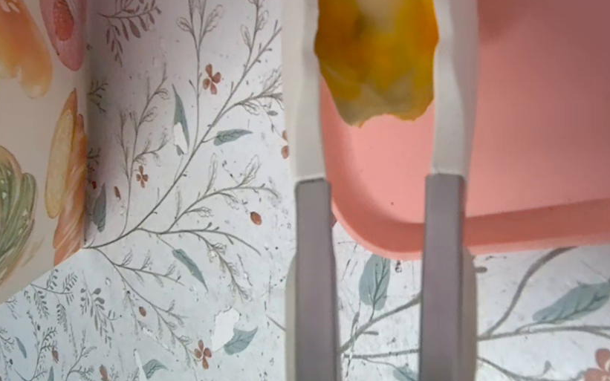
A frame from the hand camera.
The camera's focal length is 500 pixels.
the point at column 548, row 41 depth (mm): 137
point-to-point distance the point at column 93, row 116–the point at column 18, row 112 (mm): 76
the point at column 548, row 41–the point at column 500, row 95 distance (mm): 21
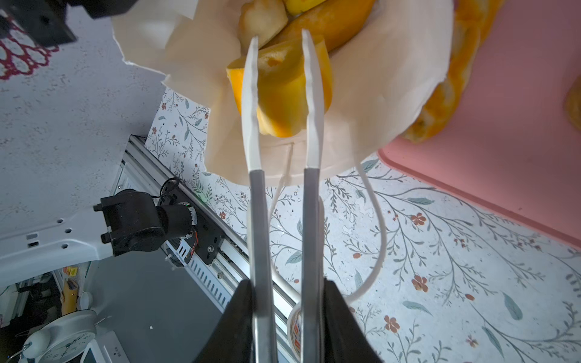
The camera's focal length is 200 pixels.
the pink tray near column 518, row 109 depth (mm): 222
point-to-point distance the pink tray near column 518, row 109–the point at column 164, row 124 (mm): 625
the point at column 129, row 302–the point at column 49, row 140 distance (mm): 396
